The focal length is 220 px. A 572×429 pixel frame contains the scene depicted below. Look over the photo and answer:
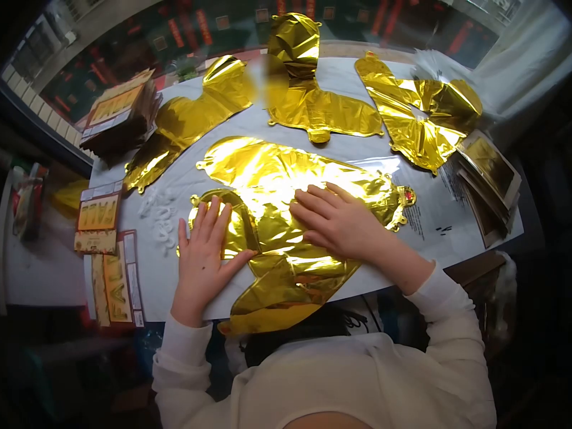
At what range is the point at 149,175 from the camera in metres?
0.41

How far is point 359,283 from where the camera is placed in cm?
34.2

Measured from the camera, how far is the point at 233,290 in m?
0.35

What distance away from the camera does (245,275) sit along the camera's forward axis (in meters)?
0.35

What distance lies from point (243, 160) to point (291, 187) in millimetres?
109

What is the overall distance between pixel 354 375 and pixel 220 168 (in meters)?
0.43

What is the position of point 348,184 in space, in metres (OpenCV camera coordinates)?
(0.113, -0.056, 0.389)

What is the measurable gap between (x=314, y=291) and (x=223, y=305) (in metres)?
0.16

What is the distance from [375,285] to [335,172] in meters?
0.21

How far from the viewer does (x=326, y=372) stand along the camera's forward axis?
0.27 metres

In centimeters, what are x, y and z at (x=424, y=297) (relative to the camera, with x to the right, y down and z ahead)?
(22.2, 13.2, 28.5)

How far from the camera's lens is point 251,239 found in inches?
14.35

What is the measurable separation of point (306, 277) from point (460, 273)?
0.51 metres

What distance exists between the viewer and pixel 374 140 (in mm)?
419

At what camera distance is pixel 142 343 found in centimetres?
65.7

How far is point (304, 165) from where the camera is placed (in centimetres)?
40.7

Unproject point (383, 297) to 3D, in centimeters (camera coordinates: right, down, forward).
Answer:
(32.9, 27.9, 65.6)

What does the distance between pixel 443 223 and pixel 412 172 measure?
0.12 meters
